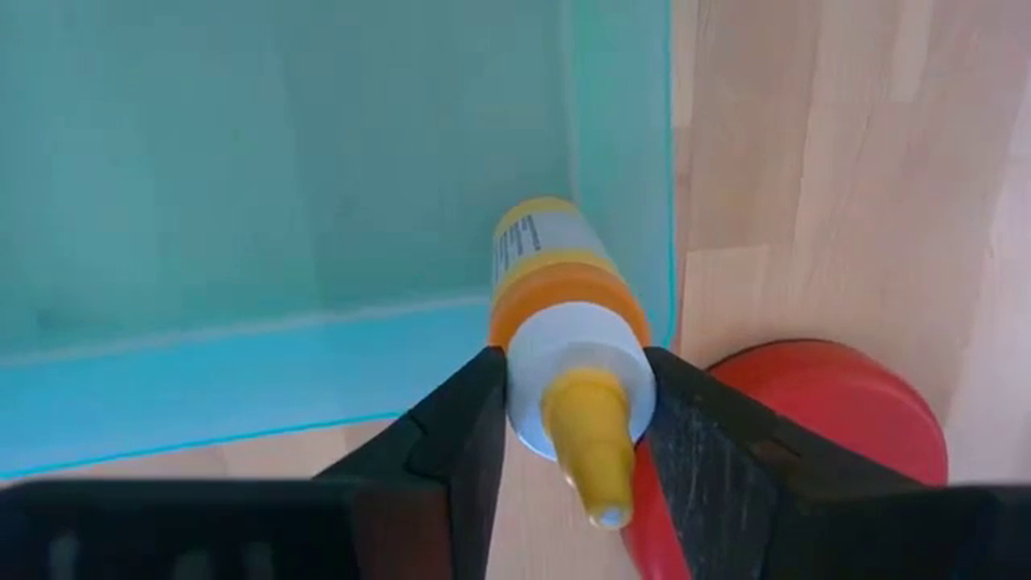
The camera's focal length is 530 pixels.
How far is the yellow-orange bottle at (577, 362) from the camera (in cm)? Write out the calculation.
True span ≈ 2.4 cm
Edges: (509, 379), (641, 347)
Span in the image = sqrt((641 - 509)^2 + (379 - 347)^2) = 136 px
Distance from the camera = focal length * true span / span in the image = 530 * 2.4 / 136 = 9.4 cm
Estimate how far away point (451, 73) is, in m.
0.174
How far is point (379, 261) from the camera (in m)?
0.189
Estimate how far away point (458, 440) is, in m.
0.069
